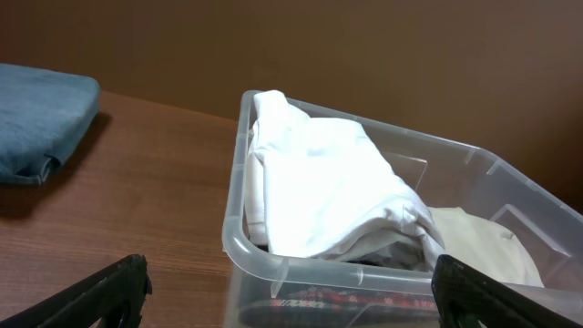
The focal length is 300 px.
How far should I advance the hand so its fingertips are level with the blue cloth at x=49, y=105? Use cm. -> About 29.5 cm, forward only.
How far should I advance the hand so its fingertips are level with the container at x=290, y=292? Use cm. -> About 4.6 cm, forward only.
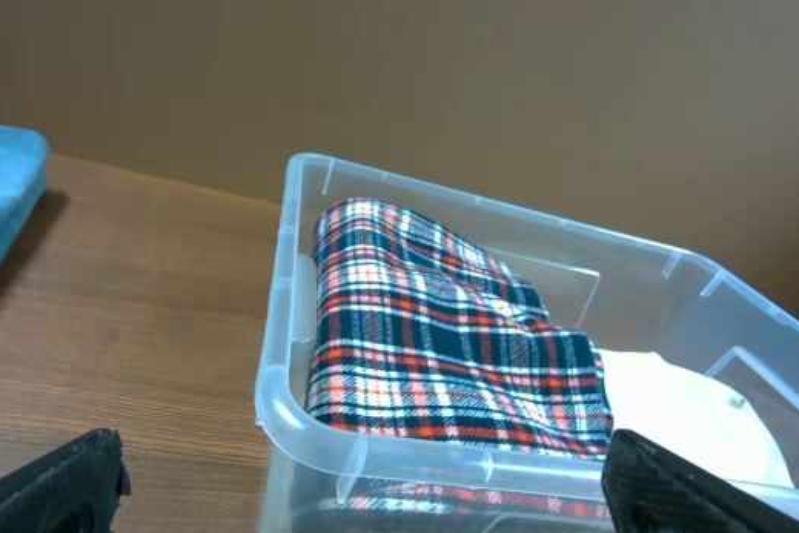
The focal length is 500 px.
How far should I advance the hand so its fingertips are level with the plaid cloth at x=446, y=366? Use cm. -> About 13.1 cm, forward only.
How far should I advance the hand so its fingertips are level with the white cloth at x=675, y=404? Use cm. -> About 20.4 cm, forward only.
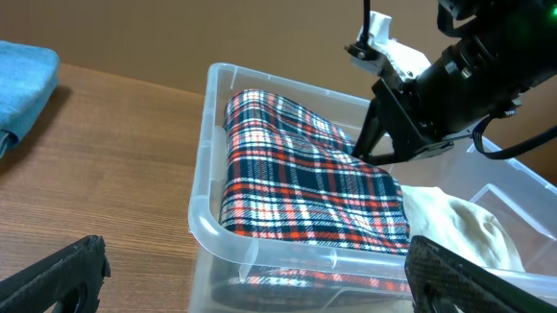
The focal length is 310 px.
How far should I advance the hand so its fingertips are level with the white cloth at x=448, y=220? Use cm. -> About 20.3 cm, forward only.
How far should I advance the hand so its fingertips are level with the blue cloth at x=2, y=71? Use cm. -> About 30.7 cm, forward only.
